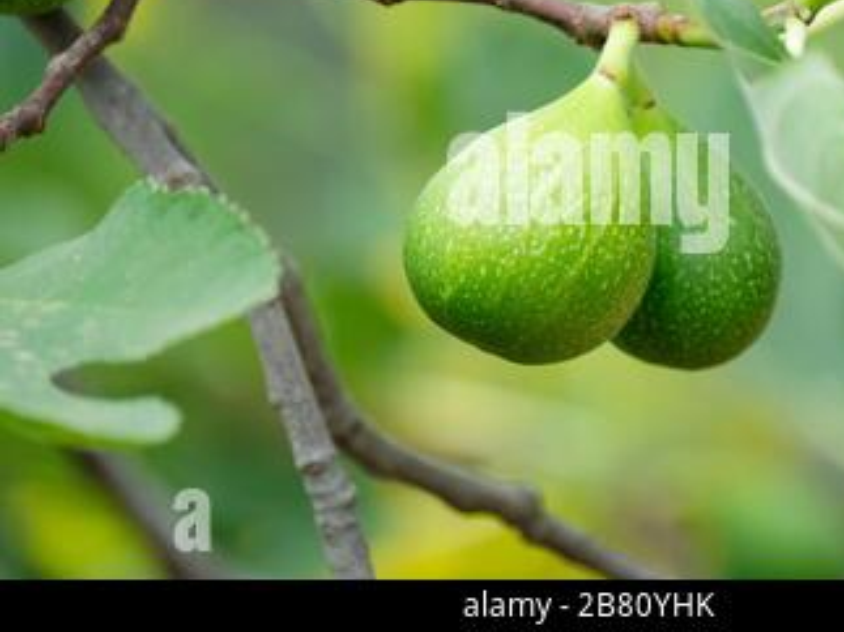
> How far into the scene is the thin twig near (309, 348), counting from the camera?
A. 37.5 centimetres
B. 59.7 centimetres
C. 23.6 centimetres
B.
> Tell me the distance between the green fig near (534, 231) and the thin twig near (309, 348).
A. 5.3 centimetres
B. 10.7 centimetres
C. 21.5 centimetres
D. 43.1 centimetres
B.
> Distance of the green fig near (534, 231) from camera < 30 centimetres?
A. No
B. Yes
A.
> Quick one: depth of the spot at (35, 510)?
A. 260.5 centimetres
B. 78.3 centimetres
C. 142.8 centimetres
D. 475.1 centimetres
B.
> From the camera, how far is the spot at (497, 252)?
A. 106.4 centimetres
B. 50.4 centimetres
B.
